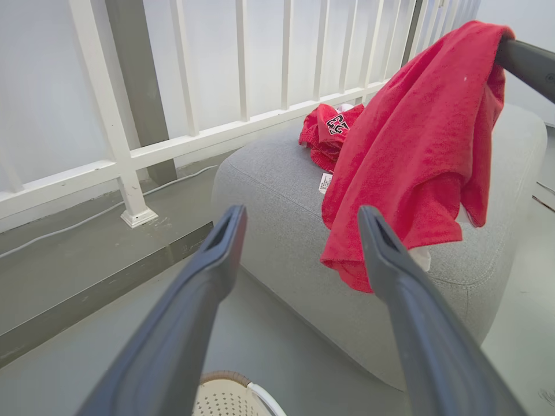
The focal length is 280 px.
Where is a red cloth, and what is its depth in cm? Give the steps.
Position in the image: (411, 169)
Endpoints: (346, 145), (490, 167)
Size in the image = sqrt((490 - 346)^2 + (167 - 145)^2) = 146 px
True size: about 12.1 cm
Depth = focal length * true size / size in the image = 280 * 12.1 / 146 = 23.2 cm
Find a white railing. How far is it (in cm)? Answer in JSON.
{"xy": [447, 18], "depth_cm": 195.8}
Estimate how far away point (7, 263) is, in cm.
61.8
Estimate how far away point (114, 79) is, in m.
0.812
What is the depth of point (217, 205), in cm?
59.1
